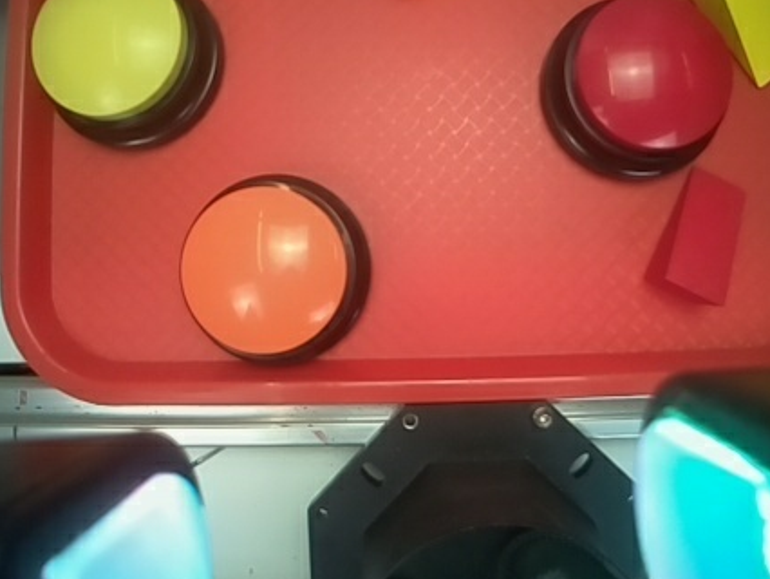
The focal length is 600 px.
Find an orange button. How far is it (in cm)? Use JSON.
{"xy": [264, 268], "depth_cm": 24.7}
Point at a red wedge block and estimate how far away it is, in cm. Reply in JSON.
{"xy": [698, 234], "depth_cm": 28.0}
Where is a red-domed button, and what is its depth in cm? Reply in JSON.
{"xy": [644, 78], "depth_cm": 25.8}
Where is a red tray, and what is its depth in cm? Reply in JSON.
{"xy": [423, 120], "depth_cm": 29.1}
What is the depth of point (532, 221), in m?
0.289
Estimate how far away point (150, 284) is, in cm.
28.3
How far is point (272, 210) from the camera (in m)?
0.251
